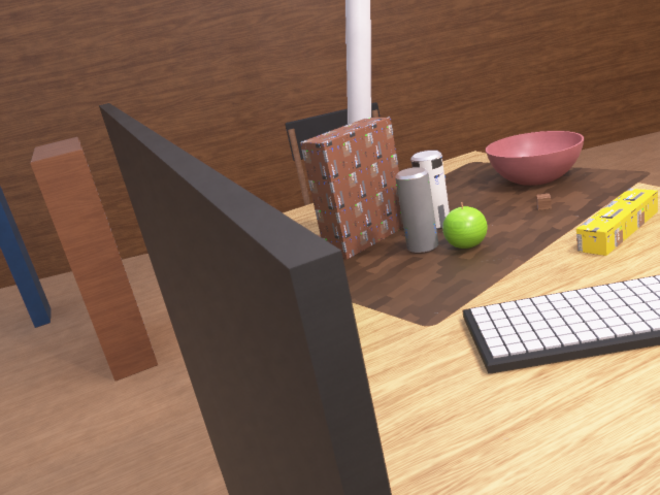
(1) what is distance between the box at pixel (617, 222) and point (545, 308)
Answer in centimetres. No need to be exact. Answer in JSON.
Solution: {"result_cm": 23}
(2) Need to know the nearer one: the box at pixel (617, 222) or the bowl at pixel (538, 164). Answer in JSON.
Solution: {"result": "box"}
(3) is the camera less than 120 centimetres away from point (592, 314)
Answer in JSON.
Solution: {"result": true}
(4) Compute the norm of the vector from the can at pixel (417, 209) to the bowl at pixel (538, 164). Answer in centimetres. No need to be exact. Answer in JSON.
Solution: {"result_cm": 32}
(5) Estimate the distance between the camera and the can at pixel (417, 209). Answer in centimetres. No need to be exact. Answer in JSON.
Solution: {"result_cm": 96}
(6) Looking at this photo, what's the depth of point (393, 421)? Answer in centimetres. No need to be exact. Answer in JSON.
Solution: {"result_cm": 61}
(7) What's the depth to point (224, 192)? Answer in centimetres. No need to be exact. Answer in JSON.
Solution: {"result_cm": 32}
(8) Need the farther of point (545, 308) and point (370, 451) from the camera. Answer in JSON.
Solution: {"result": "point (545, 308)"}
